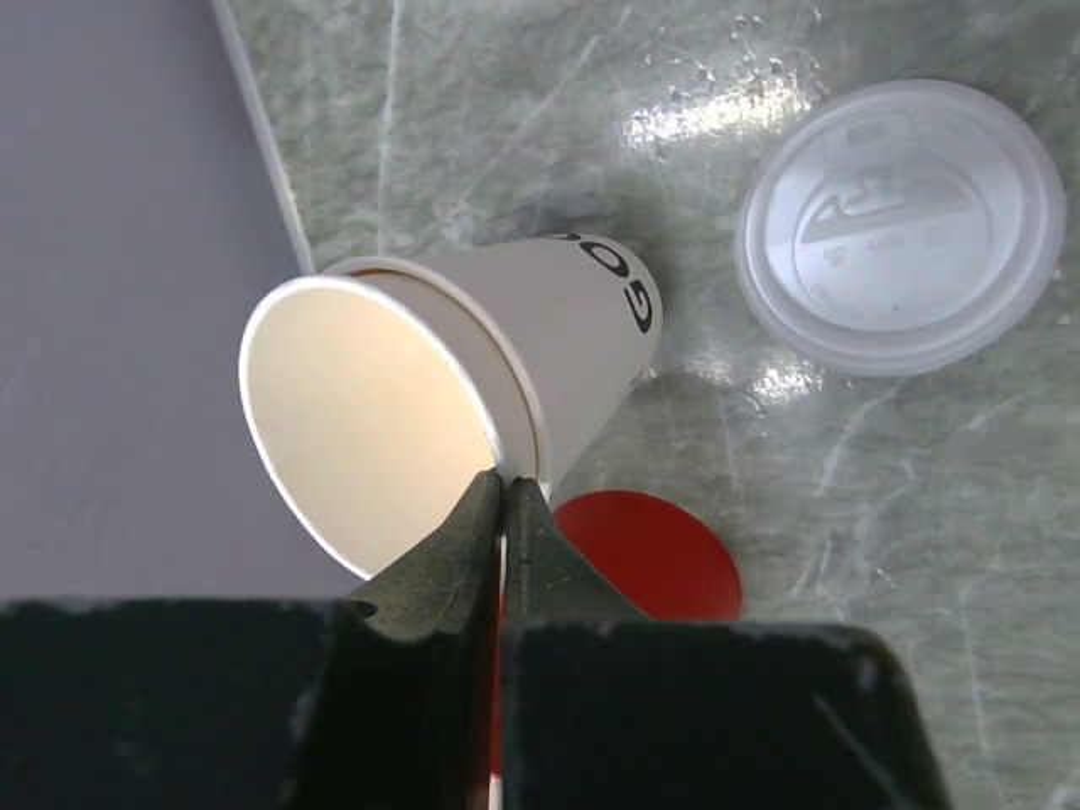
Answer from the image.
In three-dimensional space, how far apart are the white sip lid located at <901, 232> and the cup located at <399, 378> (centimeters)?
~16.9 centimeters

Guess how far the cup located at <399, 378> is from the lens. In centimeters, please.
~19.6 centimeters

Report the depth value at the white sip lid located at <901, 232>. In centimeters, please.
~21.5 centimeters

Please work out how wide the white sip lid located at <901, 232> is. In centimeters, please.
~9.2 centimeters

